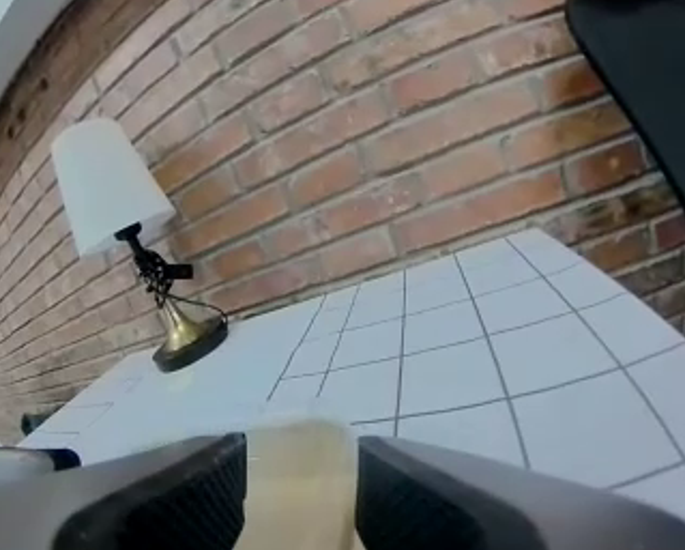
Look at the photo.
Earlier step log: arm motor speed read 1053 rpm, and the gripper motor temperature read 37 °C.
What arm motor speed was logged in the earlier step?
The logged arm motor speed was 1053 rpm.

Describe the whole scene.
A gripper with dark jaws has a pale, yellowish item between them, above a white surface marked with dark grid lines. A lamp with a white shade stands on the surface, with a brick wall behind it. Part of a dark object shows at the upper right.

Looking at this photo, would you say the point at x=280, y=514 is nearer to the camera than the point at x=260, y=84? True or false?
True.

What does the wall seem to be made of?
The wall seems to be made of reddish bricks with mortar between them.

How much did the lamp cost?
Can't tell from the photo.

